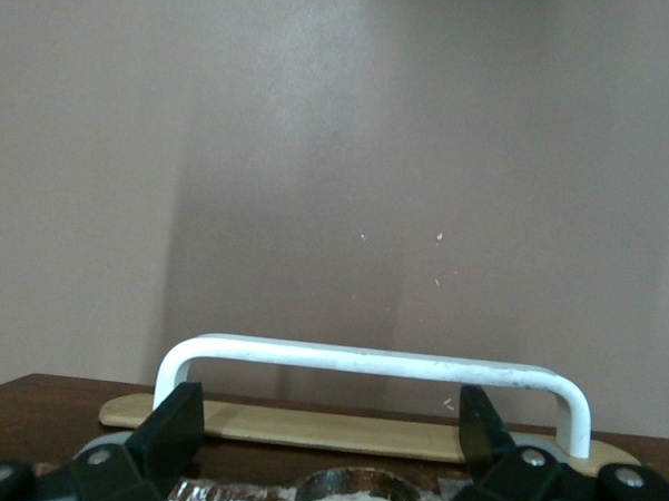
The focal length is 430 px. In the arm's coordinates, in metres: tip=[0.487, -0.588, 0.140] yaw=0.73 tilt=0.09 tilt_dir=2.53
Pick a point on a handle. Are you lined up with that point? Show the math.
Handle: at (367, 360)
Going straight down, the gripper lands at: (332, 407)
Offset right in the image ≈ 0.014 m
Offset up in the image ≈ 0.021 m
Image right, in the arm's axes = (cos(yaw), sin(yaw)) = (cos(0.73), sin(0.73)) = (0.745, 0.667)
Image up, in the arm's axes = (-sin(yaw), cos(yaw)) = (-0.667, 0.745)
Move = offset right * image right + offset up * image up = 0.014 * (0.745, 0.667) + 0.021 * (-0.667, 0.745) = (-0.004, 0.025) m
New position = tip + move = (0.487, -0.588) + (-0.004, 0.025) = (0.483, -0.563) m
Distance to move = sqrt((-0.004)^2 + 0.025^2) = 0.025 m
Lined up (within 0.02 m)? 0.025 >= 0.02, so no
